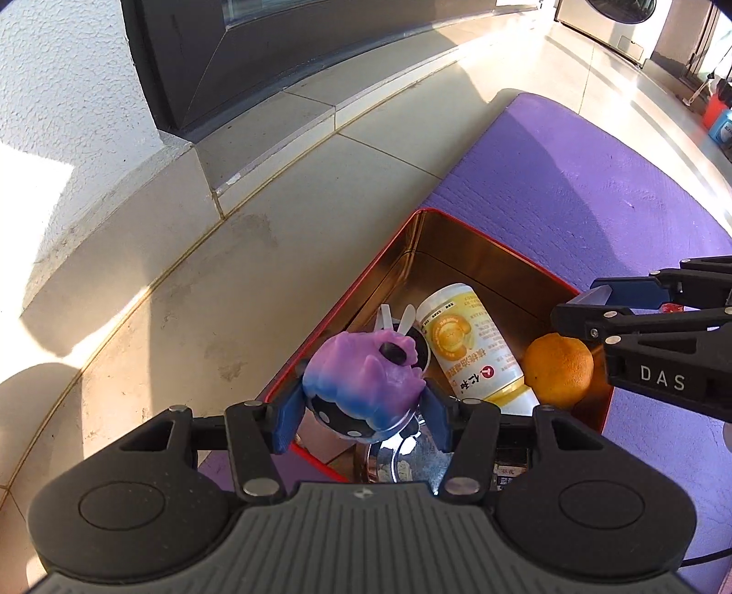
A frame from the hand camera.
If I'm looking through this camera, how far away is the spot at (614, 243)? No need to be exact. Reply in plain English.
Close to 32 cm.
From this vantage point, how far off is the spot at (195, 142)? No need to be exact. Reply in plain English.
Approximately 33 cm.
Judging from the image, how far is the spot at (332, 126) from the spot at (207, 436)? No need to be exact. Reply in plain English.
I'd say 41 cm.
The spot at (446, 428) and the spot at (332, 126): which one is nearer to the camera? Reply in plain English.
The spot at (446, 428) is the nearer one.
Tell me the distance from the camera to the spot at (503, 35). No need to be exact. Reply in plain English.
I'd estimate 73 cm.
